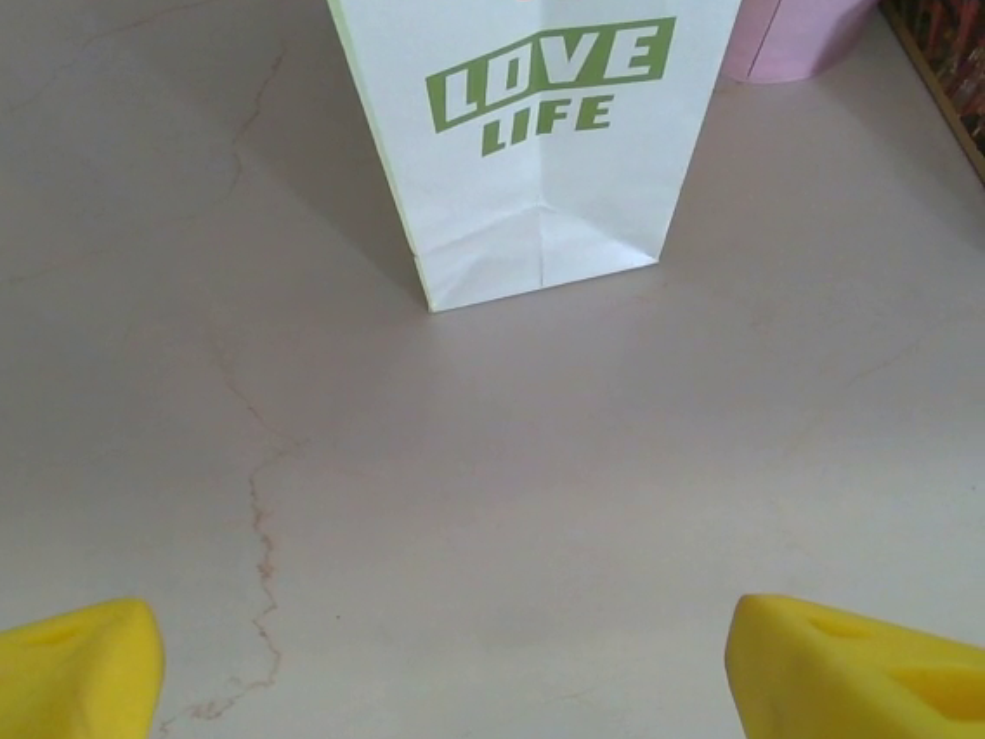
For the quickest grab of the pink cup, should the gripper parked at the left or right edge of the picture be used? Format: JSON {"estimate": "right"}
In a left-right flipped copy of this image, is the pink cup to the right or left of the gripper? Format: JSON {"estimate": "left"}
